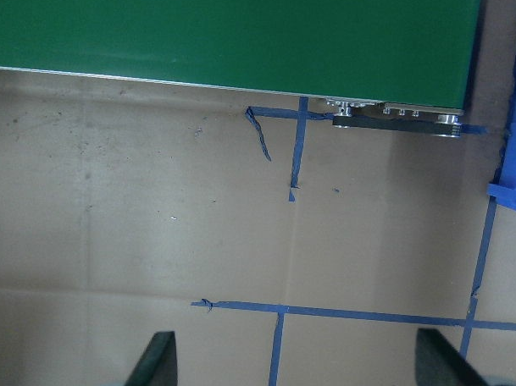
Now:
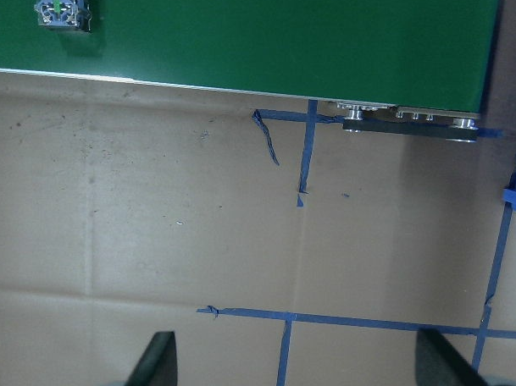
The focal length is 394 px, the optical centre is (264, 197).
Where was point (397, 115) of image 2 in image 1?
[385, 111]
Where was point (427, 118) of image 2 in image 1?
[413, 114]
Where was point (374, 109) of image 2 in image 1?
[363, 106]
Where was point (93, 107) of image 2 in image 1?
[89, 105]
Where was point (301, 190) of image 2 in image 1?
[292, 185]
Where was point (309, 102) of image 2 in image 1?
[300, 99]
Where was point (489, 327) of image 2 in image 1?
[475, 318]
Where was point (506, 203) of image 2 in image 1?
[490, 197]
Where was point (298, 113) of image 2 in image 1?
[290, 110]
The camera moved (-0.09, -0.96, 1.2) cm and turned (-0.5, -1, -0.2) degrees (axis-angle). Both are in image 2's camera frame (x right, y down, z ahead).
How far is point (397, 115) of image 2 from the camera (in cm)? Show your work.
Same point in image 1: (385, 111)
Lens distortion: small
Corrected for the turn = (385, 111) rotated by (0.5, 1, 0.2) degrees = (393, 107)
Disparity in y = 107 - 115 = -8 px, too small to triangulate
Estimated depth ≈ 37.2 cm
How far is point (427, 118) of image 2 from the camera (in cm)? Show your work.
Same point in image 1: (413, 114)
Lens distortion: small
Corrected for the turn = (413, 114) rotated by (0.5, 1, 0.2) degrees = (422, 110)
Disparity in y = 110 - 118 = -8 px, too small to triangulate
Estimated depth ≈ 37.4 cm
